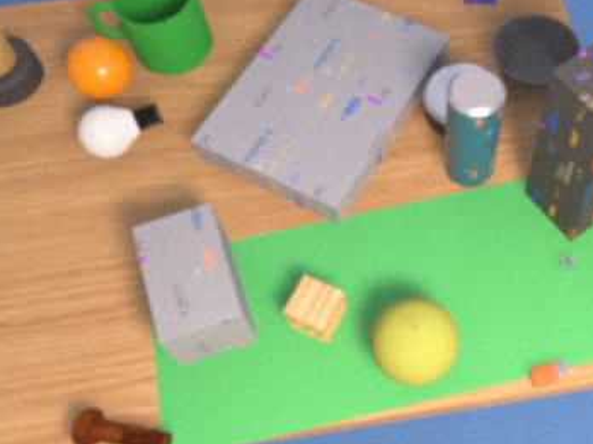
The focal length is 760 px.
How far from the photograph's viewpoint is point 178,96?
34.68 inches

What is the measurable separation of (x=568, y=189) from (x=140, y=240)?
0.39m

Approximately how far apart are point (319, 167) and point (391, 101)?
0.354ft

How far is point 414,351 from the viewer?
0.63m

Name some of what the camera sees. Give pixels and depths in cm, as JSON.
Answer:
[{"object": "bowl", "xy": [532, 48], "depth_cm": 83.5}, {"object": "USB stick", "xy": [547, 373], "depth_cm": 65.6}, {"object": "bolt", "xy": [116, 434], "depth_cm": 68.1}, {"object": "can", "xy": [472, 126], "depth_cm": 66.9}]

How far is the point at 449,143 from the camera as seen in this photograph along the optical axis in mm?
720

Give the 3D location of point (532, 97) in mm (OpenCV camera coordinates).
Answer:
(261, -138, 809)

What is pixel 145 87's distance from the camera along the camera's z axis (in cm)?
89.3

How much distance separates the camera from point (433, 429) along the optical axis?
1331 mm

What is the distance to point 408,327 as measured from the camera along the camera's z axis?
633mm

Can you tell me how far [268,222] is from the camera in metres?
0.79

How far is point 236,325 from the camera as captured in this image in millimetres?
684

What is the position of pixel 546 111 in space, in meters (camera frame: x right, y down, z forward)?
(0.214, -0.096, 0.627)
